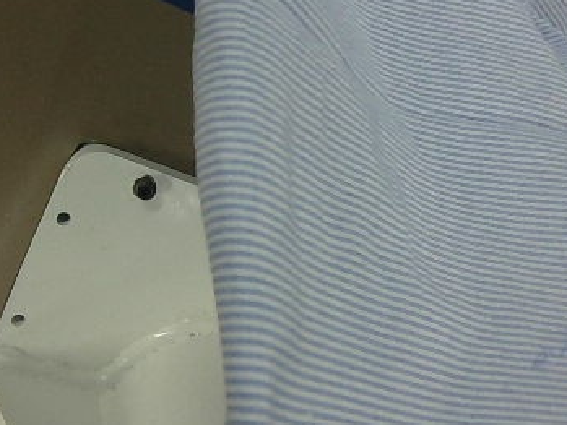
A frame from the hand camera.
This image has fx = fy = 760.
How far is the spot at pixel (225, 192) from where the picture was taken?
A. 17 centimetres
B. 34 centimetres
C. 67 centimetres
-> A.
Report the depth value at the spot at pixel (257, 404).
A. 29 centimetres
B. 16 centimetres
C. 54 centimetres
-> B.
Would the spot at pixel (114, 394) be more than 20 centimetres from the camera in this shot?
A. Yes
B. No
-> A.
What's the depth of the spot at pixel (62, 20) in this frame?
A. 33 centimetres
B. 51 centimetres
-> A.
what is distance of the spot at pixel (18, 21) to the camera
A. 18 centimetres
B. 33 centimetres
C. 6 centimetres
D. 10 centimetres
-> B.
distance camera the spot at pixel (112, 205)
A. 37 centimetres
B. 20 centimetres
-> A.
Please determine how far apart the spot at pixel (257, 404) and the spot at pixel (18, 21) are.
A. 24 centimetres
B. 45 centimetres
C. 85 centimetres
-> A.
